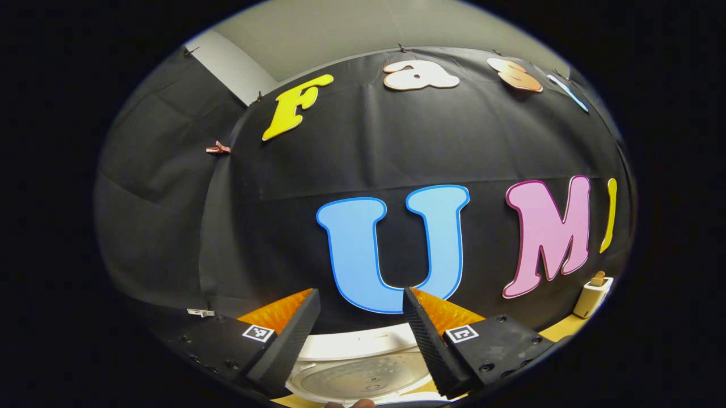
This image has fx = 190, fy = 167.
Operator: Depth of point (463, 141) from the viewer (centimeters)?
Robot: I'd estimate 34.4 centimeters.
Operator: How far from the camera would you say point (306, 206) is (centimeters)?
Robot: Roughly 42.2 centimeters from the viewpoint.
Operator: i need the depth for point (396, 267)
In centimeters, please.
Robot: I'd estimate 34.0 centimeters.
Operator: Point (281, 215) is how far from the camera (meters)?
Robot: The depth is 0.441 meters.
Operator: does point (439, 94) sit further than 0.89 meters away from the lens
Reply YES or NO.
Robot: NO
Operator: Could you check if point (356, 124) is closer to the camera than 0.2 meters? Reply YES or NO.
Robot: NO
